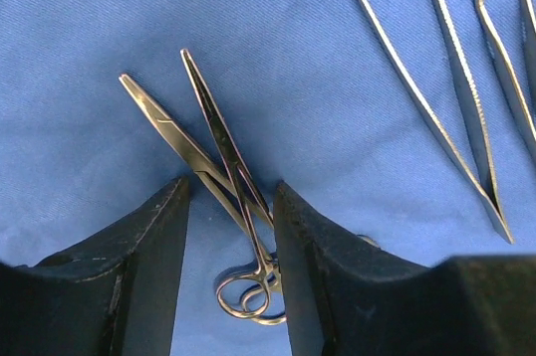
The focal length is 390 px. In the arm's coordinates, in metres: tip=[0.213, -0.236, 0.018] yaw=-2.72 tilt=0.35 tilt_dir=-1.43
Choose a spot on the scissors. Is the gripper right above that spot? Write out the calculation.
Scissors: pixel (237, 181)
Spot straight below the gripper: (228, 188)
Error right in the image ≈ 0.003 m
Error up in the image ≈ 0.006 m
Image right, in the arm's axes = (cos(yaw), sin(yaw)) = (cos(-2.72), sin(-2.72)) = (-0.912, -0.409)
Image up, in the arm's axes = (-sin(yaw), cos(yaw)) = (0.409, -0.912)
Move = error right · image right + error up · image up = 0.003 · (-0.912, -0.409) + 0.006 · (0.409, -0.912) = (0.000, -0.007) m
Goal = tip + move = (0.213, -0.236) + (0.000, -0.007) = (0.213, -0.243) m
Length of the move = √(0.000² + (-0.007)²) = 0.007 m
Lined up (within 0.02 m)? 0.007 < 0.02, so yes
